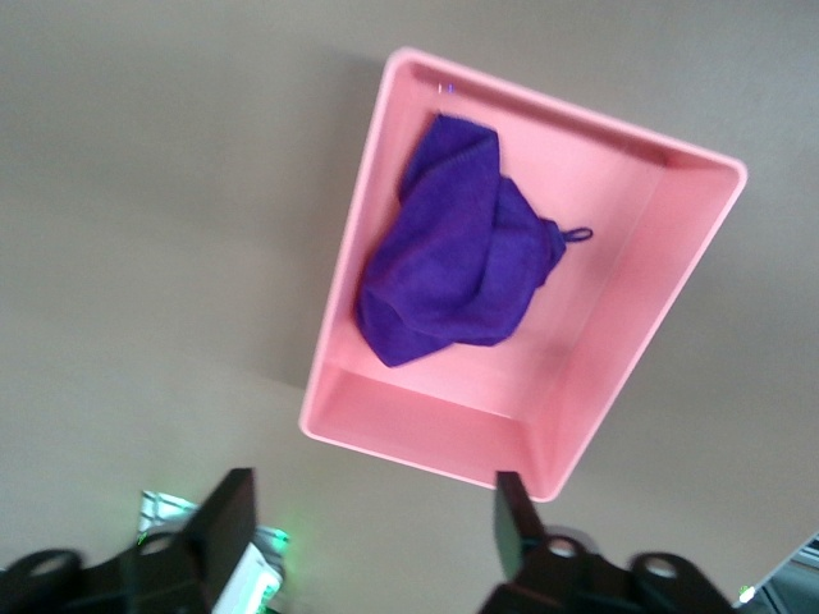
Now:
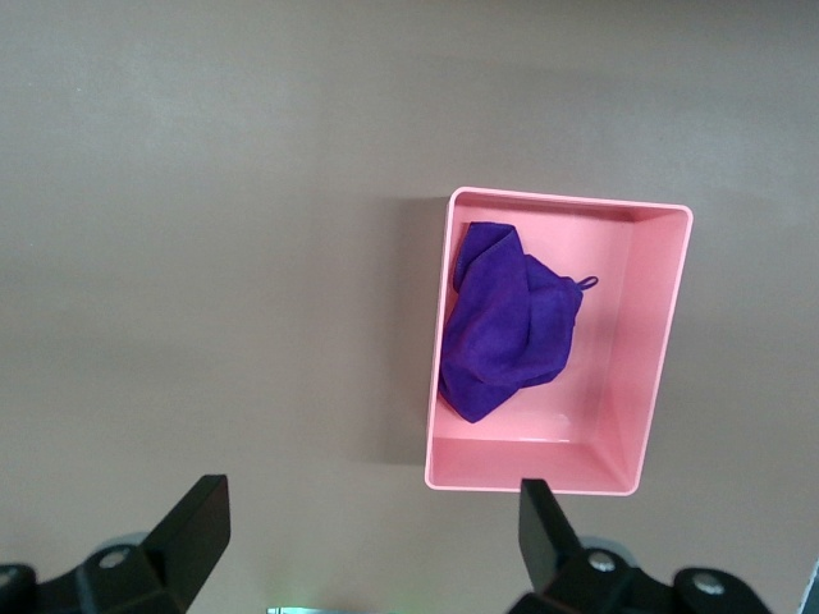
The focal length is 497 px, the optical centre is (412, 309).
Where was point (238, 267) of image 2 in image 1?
[123, 103]
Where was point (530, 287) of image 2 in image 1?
[496, 222]
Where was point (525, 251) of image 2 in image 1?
[503, 171]
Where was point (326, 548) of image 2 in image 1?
[209, 451]
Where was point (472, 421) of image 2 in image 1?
[390, 365]
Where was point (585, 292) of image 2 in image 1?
[570, 246]
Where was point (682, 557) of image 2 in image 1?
hidden
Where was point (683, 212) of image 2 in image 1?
[735, 173]
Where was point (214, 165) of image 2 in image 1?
out of view
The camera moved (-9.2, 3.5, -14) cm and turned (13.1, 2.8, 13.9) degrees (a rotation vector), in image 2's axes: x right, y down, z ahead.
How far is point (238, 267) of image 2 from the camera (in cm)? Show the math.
In image 1: (123, 103)
Lens distortion: small
Corrected for the turn = (123, 103) rotated by (-13.1, -2.8, -13.9) degrees = (78, 296)
Shift in x = 78 − 238 = -160 px
Pixels from centre = 78 − 412 = -334 px
Depth = (focal length × move right − pixels from centre × move ahead) ÷ shift = (497 × (-9.2) − (-334) × (-14)) ÷ (-160) = (-4572.4 − 4676) ÷ (-160) = -9248.4 ÷ (-160) = 57.8 cm
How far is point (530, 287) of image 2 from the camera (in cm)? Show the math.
In image 1: (496, 222)
Lens distortion: small
Corrected for the turn = (496, 222) rotated by (-13.1, -2.8, -13.9) degrees = (461, 321)
Shift in x = 461 − 530 = -69 px
Pixels from centre = 461 − 412 = 49 px
Depth = (focal length × move right − pixels from centre × move ahead) ÷ shift = (497 × (-9.2) − 49 × (-14)) ÷ (-69) = (-4572.4 − (-686)) ÷ (-69) = -3886.4 ÷ (-69) = 56.3 cm
